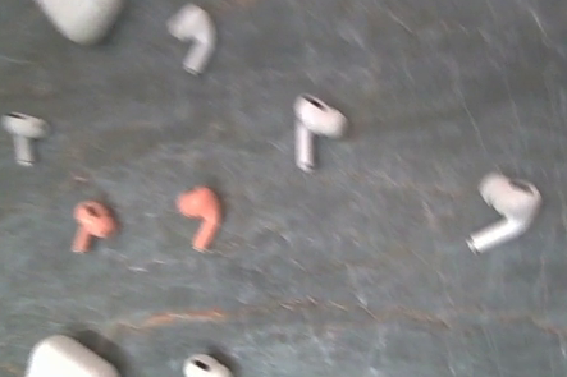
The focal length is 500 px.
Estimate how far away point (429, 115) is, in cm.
21.7
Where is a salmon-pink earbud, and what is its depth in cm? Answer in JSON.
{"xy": [201, 202], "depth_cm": 24.9}
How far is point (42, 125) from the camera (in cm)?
31.2
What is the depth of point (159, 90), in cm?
27.9
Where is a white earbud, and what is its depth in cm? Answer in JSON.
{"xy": [516, 198], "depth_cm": 18.8}
